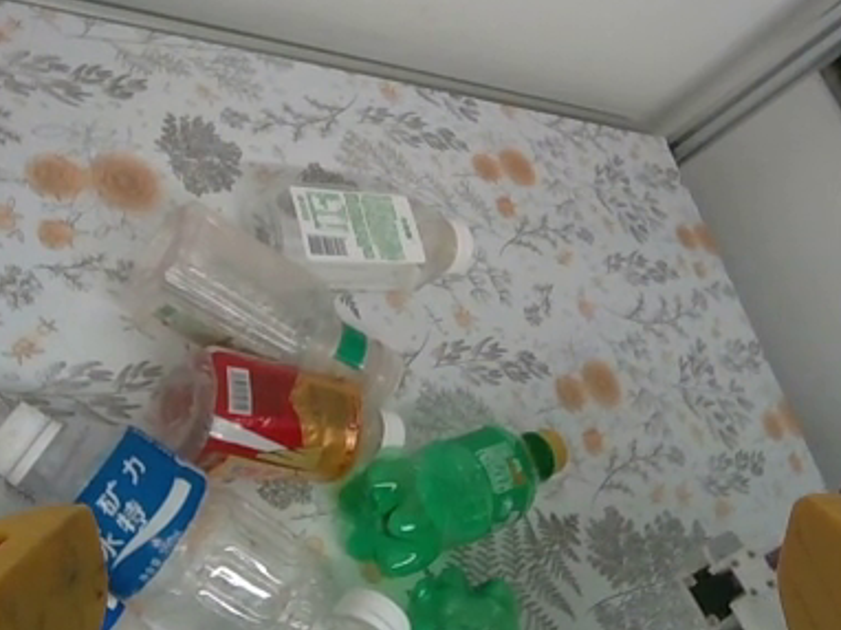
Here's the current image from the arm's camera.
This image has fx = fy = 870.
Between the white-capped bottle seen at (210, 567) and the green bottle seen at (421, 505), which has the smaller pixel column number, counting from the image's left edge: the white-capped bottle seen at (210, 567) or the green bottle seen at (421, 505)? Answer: the white-capped bottle
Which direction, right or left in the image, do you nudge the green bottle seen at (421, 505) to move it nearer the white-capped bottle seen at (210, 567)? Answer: left
